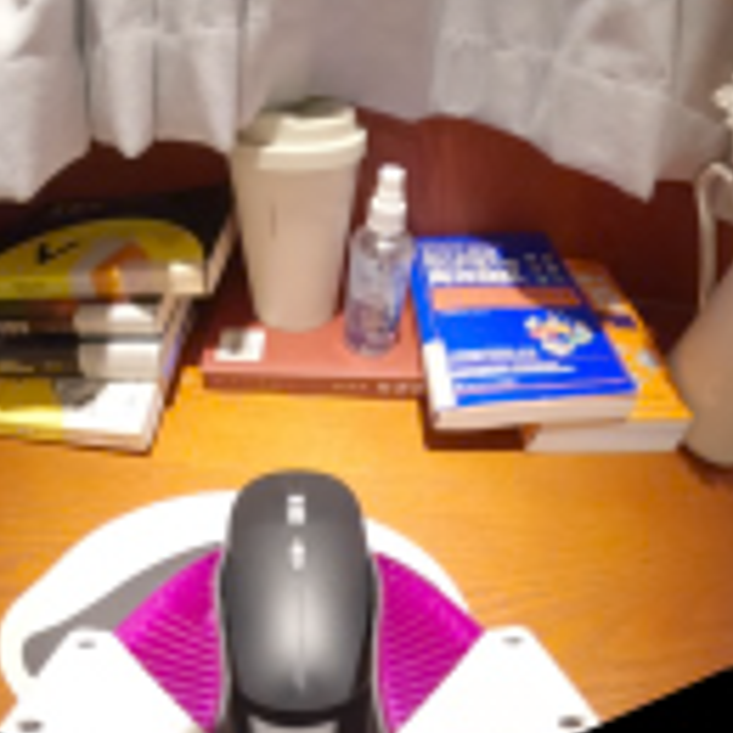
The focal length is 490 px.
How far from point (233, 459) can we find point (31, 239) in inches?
10.32

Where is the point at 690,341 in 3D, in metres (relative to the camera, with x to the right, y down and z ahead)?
(0.284, -0.021, 0.356)

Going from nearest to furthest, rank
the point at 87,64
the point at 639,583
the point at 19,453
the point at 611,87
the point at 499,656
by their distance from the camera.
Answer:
1. the point at 499,656
2. the point at 87,64
3. the point at 611,87
4. the point at 639,583
5. the point at 19,453

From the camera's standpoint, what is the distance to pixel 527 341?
0.344m

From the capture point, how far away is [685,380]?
0.351 m

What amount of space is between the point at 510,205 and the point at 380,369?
0.218 m

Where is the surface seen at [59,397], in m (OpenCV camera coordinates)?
(-0.215, 0.022, 0.300)

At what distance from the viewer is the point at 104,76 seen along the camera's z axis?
182 mm

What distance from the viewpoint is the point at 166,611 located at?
103 millimetres

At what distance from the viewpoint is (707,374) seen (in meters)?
0.327

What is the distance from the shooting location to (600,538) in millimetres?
291

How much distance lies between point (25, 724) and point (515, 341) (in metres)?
0.345

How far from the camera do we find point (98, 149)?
368 mm

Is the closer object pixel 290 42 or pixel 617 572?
pixel 290 42

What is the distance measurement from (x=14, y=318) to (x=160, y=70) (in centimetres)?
21.6

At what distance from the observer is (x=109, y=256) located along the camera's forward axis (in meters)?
0.313

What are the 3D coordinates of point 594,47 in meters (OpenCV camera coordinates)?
(0.146, -0.185, 0.222)

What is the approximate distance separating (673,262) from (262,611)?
56.7cm

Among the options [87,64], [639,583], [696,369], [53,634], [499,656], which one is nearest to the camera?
[499,656]

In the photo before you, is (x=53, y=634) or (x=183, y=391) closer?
(x=53, y=634)

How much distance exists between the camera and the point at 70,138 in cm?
19.5

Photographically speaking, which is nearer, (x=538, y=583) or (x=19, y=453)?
(x=538, y=583)

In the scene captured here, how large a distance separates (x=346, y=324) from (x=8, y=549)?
0.282m
